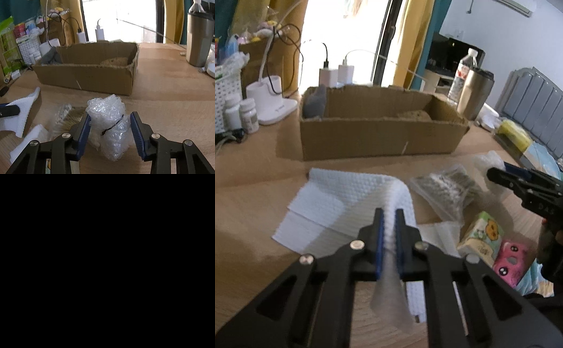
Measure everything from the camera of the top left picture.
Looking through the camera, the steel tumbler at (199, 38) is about 0.208 metres away.
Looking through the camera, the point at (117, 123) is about 0.108 metres away.
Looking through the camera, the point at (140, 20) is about 1.481 metres away.
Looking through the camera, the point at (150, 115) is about 0.177 metres away.
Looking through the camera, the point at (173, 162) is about 0.107 metres away.
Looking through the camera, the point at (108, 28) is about 1.860 metres away.
